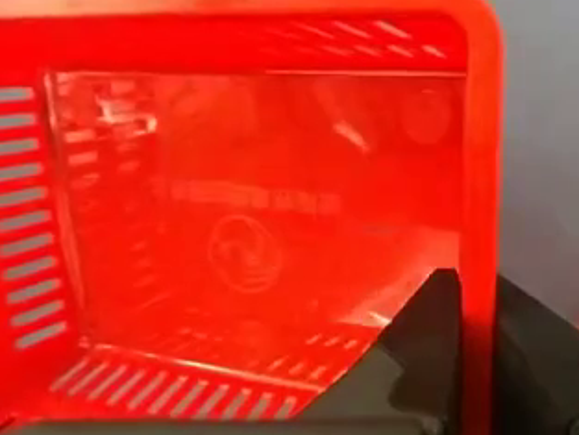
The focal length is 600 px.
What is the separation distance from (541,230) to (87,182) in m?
0.15

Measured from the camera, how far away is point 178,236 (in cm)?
19.9

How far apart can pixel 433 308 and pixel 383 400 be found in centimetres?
2.7

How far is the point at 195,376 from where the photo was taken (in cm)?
20.2

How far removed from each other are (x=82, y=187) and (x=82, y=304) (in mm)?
41

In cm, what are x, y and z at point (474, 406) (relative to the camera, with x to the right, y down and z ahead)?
(2.6, 2.7, 8.1)

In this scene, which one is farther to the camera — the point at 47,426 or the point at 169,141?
the point at 169,141

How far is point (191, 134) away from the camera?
0.616 ft

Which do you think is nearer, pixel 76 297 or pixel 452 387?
pixel 452 387

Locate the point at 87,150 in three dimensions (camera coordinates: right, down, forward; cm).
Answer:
(-6.1, -2.1, 20.3)

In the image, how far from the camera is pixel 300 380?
18.8 centimetres

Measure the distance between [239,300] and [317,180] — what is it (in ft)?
0.16

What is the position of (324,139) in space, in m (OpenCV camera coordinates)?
(0.010, -0.022, 0.169)

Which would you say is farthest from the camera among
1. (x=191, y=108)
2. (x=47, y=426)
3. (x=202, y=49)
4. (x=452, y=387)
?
(x=191, y=108)

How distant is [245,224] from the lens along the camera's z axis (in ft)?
0.62

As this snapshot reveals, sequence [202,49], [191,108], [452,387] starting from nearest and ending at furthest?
[452,387]
[202,49]
[191,108]

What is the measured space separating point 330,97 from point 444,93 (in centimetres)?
3.2

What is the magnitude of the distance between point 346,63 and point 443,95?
1.03 inches

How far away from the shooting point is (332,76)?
163mm

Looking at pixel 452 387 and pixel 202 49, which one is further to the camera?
pixel 202 49

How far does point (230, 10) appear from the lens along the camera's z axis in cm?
8.7

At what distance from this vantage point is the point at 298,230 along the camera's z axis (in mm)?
180

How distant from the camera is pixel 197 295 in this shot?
20.1cm
